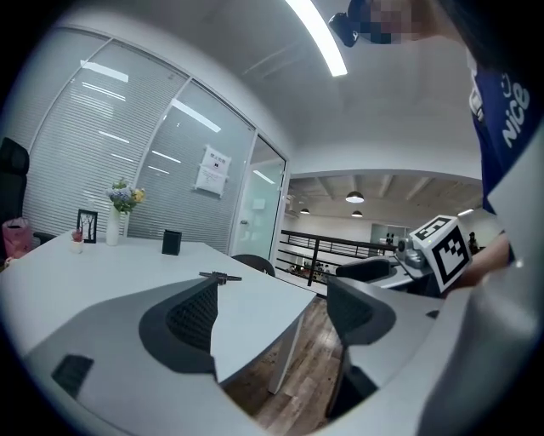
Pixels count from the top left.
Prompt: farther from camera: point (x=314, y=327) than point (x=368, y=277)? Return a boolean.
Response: true

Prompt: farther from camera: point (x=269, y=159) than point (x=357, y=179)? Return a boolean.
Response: false

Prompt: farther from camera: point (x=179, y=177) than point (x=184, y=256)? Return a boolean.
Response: true

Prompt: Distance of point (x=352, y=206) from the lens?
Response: approximately 583.4 cm

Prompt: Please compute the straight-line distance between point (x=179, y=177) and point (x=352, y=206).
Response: approximately 678.2 cm

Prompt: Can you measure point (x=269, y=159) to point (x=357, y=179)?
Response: approximately 450.1 cm

